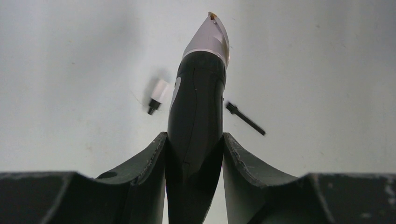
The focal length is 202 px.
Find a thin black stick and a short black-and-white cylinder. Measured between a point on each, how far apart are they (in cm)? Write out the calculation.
Thin black stick: pixel (245, 118), depth: about 32.4 cm
Short black-and-white cylinder: pixel (157, 95), depth: about 29.6 cm
Difference across the image: about 14.1 cm
Depth difference = 32.4 - 29.6 = 2.8 cm
Straight-line distance = sqrt(difference across the image^2 + depth difference^2) = sqrt(14.1^2 + 2.8^2) = 14.4 cm
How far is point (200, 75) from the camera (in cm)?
14.0
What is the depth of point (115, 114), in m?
0.304
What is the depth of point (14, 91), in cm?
28.8
